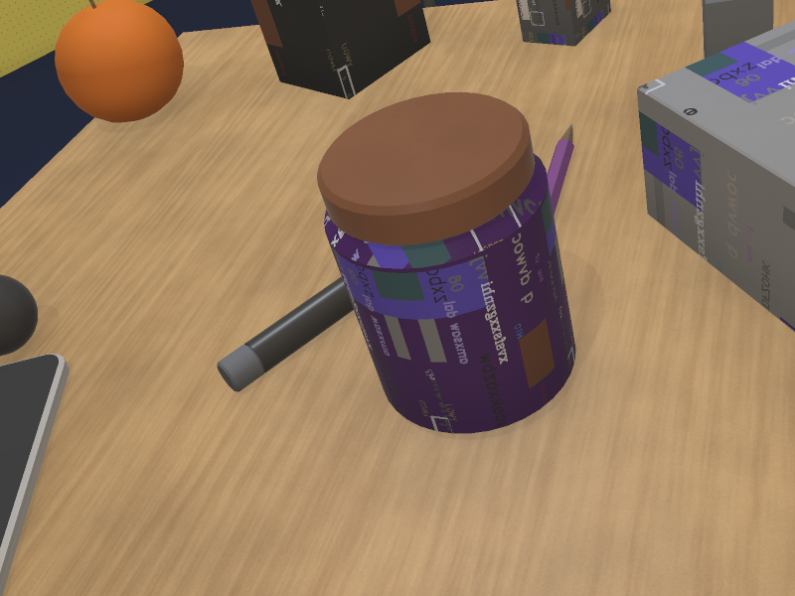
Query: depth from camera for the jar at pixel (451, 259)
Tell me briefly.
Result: The jar at pixel (451, 259) sits about 0.271 meters away.
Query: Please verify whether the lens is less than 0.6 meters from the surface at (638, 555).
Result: yep
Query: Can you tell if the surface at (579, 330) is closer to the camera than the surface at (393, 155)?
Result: nope
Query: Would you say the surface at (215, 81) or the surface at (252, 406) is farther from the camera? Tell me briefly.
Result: That would be the surface at (215, 81).
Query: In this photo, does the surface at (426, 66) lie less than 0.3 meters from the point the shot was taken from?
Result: nope
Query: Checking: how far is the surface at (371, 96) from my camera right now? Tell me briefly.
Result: 0.554 meters or so.
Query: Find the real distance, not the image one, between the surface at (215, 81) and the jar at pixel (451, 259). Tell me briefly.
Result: They're about 0.414 meters apart.
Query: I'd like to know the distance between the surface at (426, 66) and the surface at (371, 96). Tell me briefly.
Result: Around 0.044 meters.
